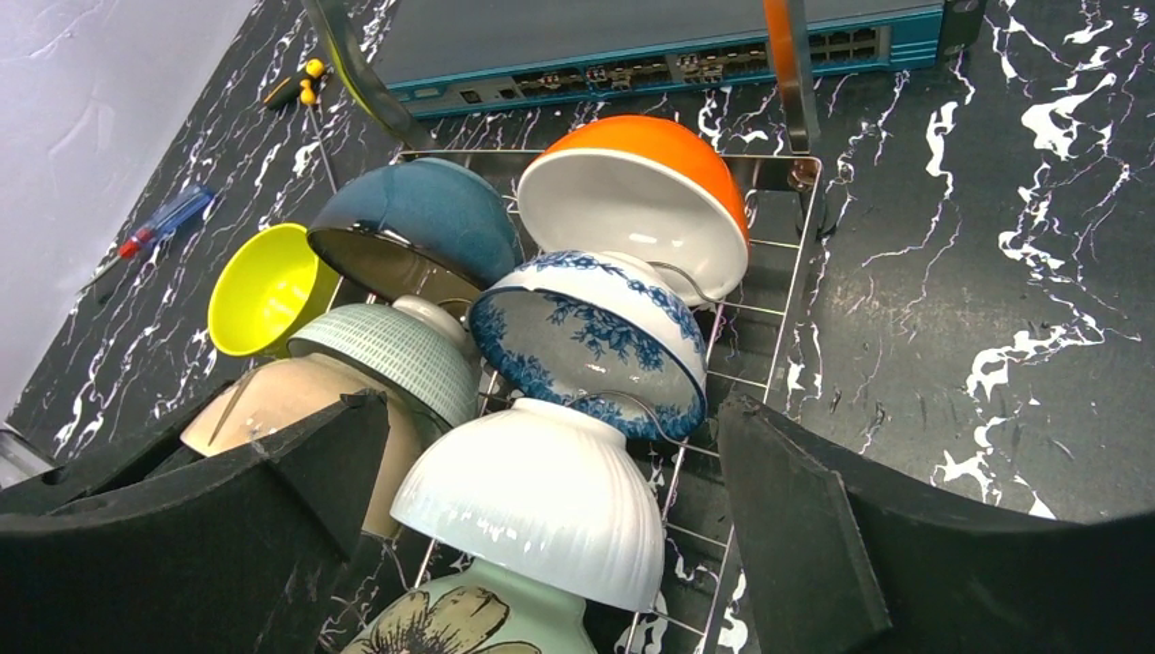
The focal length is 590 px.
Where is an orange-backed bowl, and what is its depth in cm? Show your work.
Position in the image: (627, 190)
Edge pixels: (532, 164), (745, 224)
Apparent size = √((745 − 532)² + (224 − 164)²) = 221 px
True size ≈ 10.3 cm
Distance = focal length × true size / apparent size = 590 × 10.3 / 221 = 27.5 cm
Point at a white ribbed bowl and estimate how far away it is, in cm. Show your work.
Position in the image: (523, 491)
Edge pixels: (432, 446), (663, 538)
Apparent size = √((663 − 432)² + (538 − 446)²) = 249 px
True size ≈ 10.0 cm
Distance = focal length × true size / apparent size = 590 × 10.0 / 249 = 23.7 cm
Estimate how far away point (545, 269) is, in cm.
25.1
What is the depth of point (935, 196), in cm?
33.4
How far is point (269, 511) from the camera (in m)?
0.092
